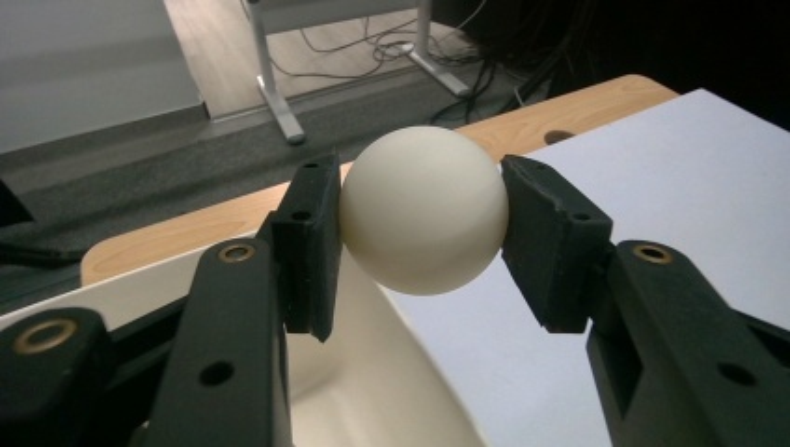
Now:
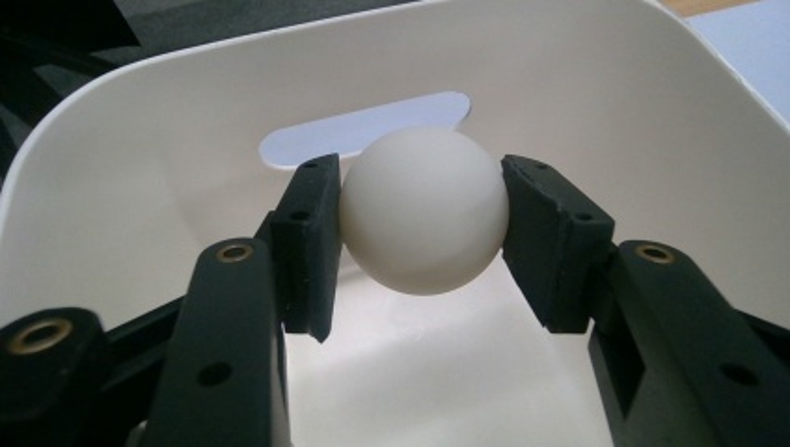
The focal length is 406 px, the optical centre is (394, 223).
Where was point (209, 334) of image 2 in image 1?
on the gripper
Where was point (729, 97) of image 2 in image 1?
[379, 292]
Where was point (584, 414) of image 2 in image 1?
out of view
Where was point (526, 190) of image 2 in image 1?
on the gripper
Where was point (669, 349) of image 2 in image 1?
on the gripper
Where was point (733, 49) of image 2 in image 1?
hidden
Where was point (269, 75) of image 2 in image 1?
hidden
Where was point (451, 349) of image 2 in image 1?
out of view
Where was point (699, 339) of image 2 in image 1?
on the gripper
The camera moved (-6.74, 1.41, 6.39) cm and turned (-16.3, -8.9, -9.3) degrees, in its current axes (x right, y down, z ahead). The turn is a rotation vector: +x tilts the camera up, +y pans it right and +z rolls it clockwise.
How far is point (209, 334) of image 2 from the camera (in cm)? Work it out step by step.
In image 1: it moves with the camera, so can't triangulate
Estimated depth ≈ 5.8 cm
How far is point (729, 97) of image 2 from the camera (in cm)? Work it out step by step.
In image 1: (379, 292)
Lens distortion: small
Without the rotation = (379, 292) rotated by (16.3, 8.9, 9.3) degrees = (441, 178)
Shift in x = 441 − 729 = -288 px
Pixels from centre = 441 − 394 = 47 px
Depth = (focal length × move right − pixels from centre × move ahead) ÷ shift = (406 × (-6.74) − 47 × 6.39) ÷ (-288) = (-2736.44 − 300.33) ÷ (-288) = -3036.77 ÷ (-288) = 10.5 cm
